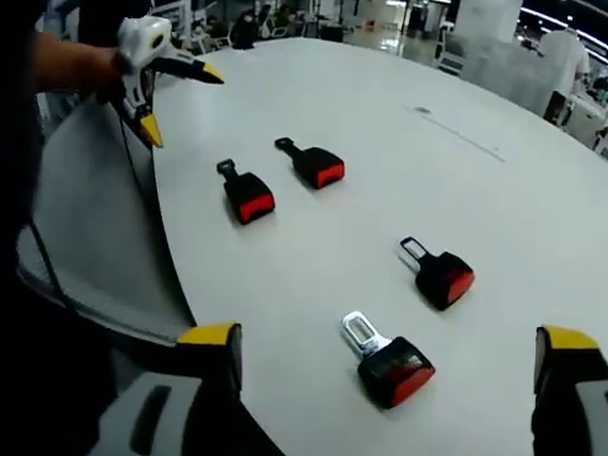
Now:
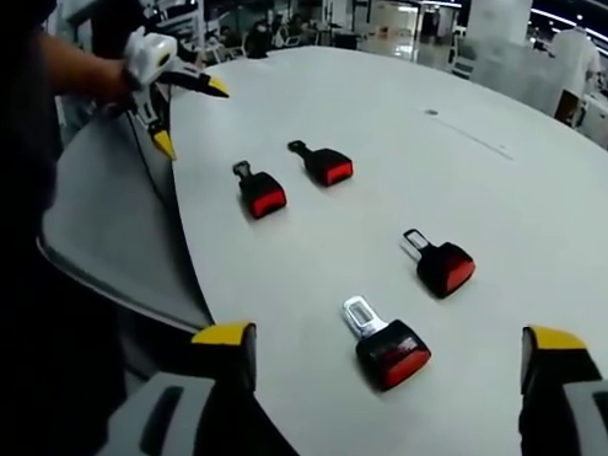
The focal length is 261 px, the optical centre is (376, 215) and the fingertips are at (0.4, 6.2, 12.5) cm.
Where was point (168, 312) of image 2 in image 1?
[157, 332]
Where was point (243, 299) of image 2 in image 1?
[231, 308]
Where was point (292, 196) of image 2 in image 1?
[281, 198]
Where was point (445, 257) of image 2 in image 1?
[445, 268]
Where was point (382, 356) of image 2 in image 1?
[386, 375]
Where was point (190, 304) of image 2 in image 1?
[176, 316]
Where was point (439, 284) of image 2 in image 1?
[439, 296]
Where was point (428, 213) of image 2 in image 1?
[422, 219]
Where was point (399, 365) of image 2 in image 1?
[404, 384]
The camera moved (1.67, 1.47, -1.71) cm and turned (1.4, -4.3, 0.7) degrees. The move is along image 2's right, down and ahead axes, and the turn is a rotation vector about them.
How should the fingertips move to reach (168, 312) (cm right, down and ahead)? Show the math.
In image 1: (157, 332)
Lens distortion: too large to triangulate
Depth ≈ 16.9 cm
Right of the camera ≈ -19.0 cm
Down from the camera ≈ 8.9 cm
Offset = (right, down, depth) − fingertips = (-19.0, 8.9, 16.9) − (0.4, 6.2, 12.5) = (-19.4, 2.7, 4.4) cm
Is that point where the fingertips would close? no
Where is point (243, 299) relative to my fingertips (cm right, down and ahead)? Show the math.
In image 1: (231, 308)
Lens distortion: too large to triangulate
Depth ≈ 22.7 cm
Right of the camera ≈ -13.3 cm
Down from the camera ≈ 8.4 cm
Offset = (right, down, depth) − fingertips = (-13.3, 8.4, 22.7) − (0.4, 6.2, 12.5) = (-13.7, 2.2, 10.2) cm
Is that point where the fingertips would close? no
